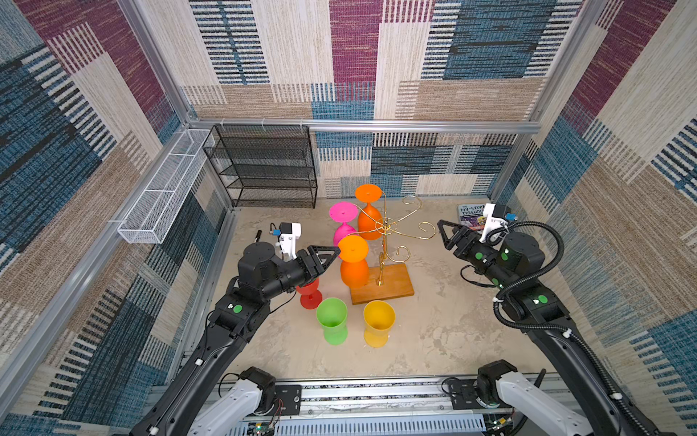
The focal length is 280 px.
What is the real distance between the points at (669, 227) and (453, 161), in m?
0.67
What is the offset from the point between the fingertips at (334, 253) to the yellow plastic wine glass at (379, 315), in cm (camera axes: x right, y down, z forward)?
12.1, 19.3, 12.3
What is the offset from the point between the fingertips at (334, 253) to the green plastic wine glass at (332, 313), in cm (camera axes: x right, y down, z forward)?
-1.5, 18.5, 12.4
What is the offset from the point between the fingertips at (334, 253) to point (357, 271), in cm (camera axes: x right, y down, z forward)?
5.5, 5.8, 7.1
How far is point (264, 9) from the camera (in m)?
0.71
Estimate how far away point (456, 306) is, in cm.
92.2
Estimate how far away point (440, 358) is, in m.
0.82
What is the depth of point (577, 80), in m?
0.80
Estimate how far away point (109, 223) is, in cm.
64.0
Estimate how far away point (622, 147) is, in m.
0.67
